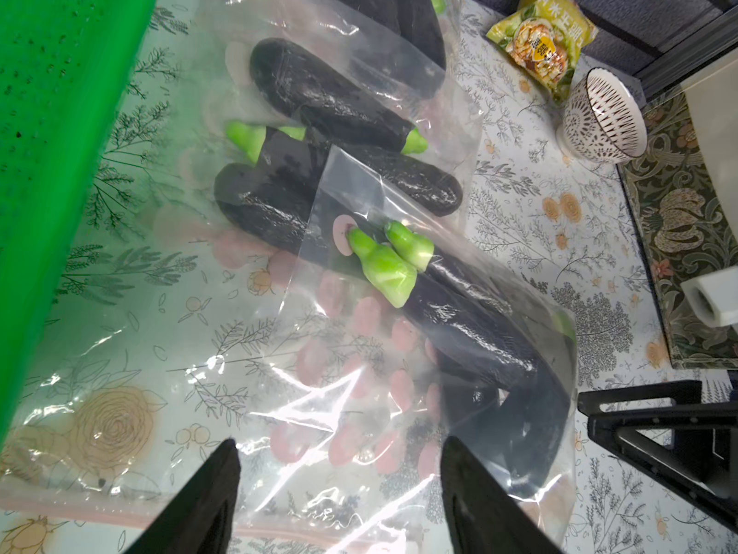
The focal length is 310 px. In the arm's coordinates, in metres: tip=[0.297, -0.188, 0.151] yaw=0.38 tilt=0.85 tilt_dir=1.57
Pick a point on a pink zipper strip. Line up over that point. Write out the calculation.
Pink zipper strip: at (56, 511)
Going straight down, the gripper lands at: (261, 411)
Error right in the picture ≈ -0.103 m
Error up in the picture ≈ -0.042 m
Picture right, in the arm's axes = (cos(yaw), sin(yaw)) = (cos(0.38), sin(0.38)) = (0.929, 0.371)
Picture up, in the arm's axes = (-sin(yaw), cos(yaw)) = (-0.371, 0.929)
Move = error right × picture right + error up × picture up = -0.103 × (0.929, 0.371) + (-0.042) × (-0.371, 0.929) = (-0.080, -0.077) m
Goal = tip + move = (0.297, -0.188) + (-0.080, -0.077) = (0.217, -0.265) m
Length of the move = √((-0.080)² + (-0.077)²) = 0.111 m
Already lined up (within 0.02 m)? 0.111 ≥ 0.02, so no
